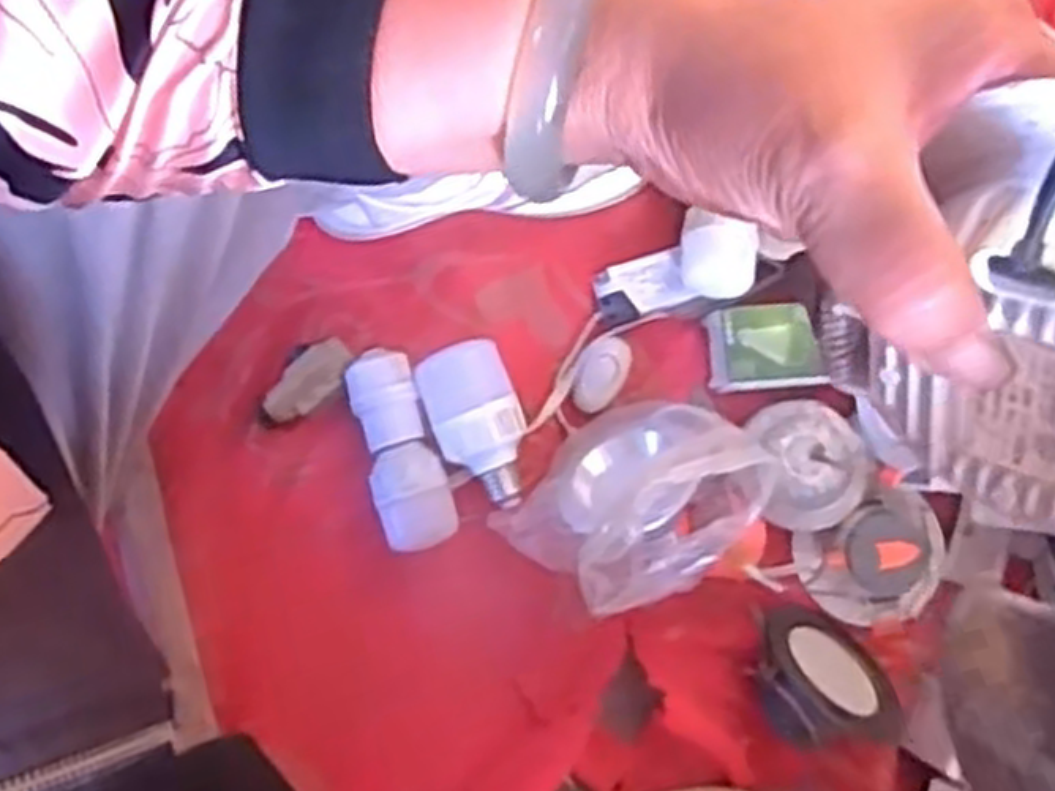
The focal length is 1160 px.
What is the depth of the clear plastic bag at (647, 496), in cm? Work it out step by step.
Opposite edges: (560, 577), (724, 417)
Actual span ~ 14.0 cm
Span in pixels = sqrt((724 - 560)**2 + (577 - 417)**2) = 229 px
Distance from the camera = focal length * actual span / span in pixels = 1160 * 14.0 / 229 = 70.9 cm
